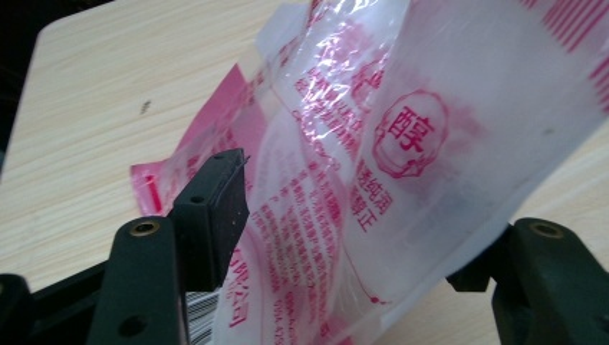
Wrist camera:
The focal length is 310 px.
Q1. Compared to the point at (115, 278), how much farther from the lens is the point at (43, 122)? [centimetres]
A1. The point at (43, 122) is 19.6 cm farther back.

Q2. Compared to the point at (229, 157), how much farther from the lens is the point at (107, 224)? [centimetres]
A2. The point at (107, 224) is 8.9 cm farther back.

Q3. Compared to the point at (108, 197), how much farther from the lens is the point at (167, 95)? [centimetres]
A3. The point at (167, 95) is 4.9 cm farther back.

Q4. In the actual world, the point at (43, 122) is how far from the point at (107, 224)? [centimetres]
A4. Somewhere around 13.7 cm.

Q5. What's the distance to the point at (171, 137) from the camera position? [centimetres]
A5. The point at (171, 137) sits about 22.2 cm away.

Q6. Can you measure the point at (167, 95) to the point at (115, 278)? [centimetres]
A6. approx 22.1 cm

